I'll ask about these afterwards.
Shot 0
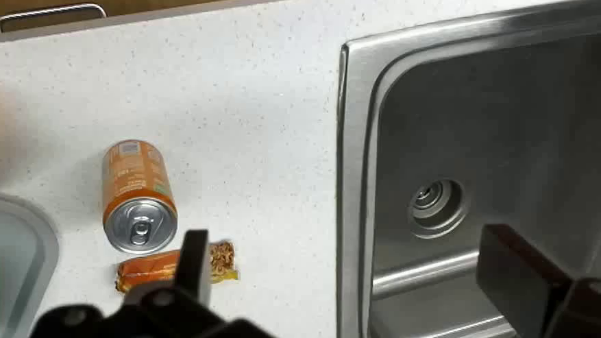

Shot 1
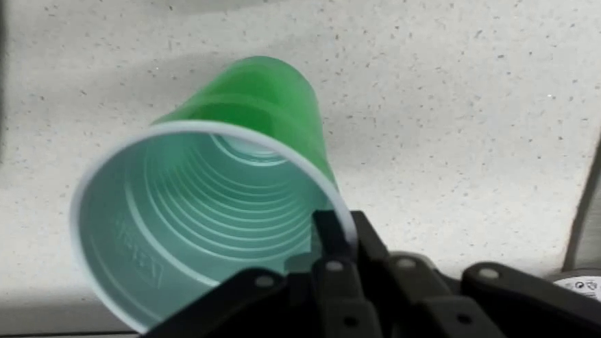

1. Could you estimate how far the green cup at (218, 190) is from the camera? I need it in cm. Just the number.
23.1
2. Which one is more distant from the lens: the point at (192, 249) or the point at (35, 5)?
point at (35, 5)
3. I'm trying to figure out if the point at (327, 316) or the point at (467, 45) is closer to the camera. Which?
point at (327, 316)
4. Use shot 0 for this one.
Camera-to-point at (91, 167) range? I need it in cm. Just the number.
44.0
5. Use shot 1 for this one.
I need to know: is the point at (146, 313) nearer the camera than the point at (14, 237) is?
Yes
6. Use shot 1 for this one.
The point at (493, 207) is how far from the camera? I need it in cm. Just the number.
37.7
